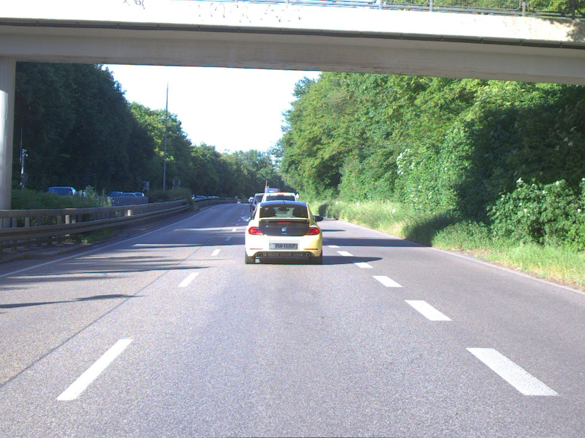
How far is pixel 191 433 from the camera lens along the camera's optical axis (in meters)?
8.35

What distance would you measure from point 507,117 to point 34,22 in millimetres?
16356

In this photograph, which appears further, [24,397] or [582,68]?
[582,68]

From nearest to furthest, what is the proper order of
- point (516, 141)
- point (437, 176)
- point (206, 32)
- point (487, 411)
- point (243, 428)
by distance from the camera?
1. point (243, 428)
2. point (487, 411)
3. point (206, 32)
4. point (516, 141)
5. point (437, 176)

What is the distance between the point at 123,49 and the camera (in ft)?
107

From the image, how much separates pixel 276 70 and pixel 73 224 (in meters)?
7.87

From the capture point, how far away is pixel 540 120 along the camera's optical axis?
3737cm

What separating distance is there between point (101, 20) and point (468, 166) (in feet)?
63.3

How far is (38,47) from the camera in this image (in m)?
32.6

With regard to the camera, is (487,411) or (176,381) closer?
(487,411)

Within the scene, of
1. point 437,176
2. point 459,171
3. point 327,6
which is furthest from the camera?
point 437,176

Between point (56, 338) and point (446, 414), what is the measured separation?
5930 millimetres

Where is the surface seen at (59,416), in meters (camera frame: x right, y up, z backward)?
(-1.66, -1.40, -8.93)

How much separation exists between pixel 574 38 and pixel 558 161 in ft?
24.1

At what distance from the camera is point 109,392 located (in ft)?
32.6

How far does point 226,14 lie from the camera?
30.7m

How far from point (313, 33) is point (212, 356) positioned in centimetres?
1981

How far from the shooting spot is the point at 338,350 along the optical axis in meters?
12.9

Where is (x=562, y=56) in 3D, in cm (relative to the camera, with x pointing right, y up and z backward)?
(707, 423, -3271)

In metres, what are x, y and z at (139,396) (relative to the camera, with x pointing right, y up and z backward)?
(-1.19, -1.38, -9.78)

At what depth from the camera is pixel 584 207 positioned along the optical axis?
3714 cm

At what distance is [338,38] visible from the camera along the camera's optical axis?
104 ft

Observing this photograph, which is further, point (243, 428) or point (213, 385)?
point (213, 385)
